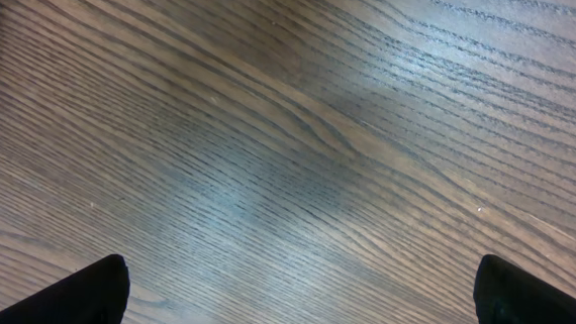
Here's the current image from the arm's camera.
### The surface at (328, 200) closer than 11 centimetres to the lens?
No

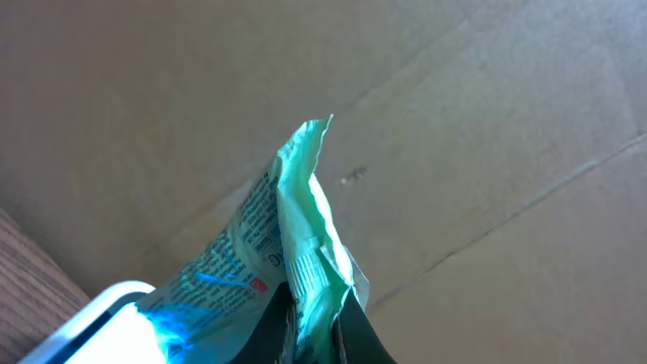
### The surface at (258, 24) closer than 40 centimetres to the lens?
Yes

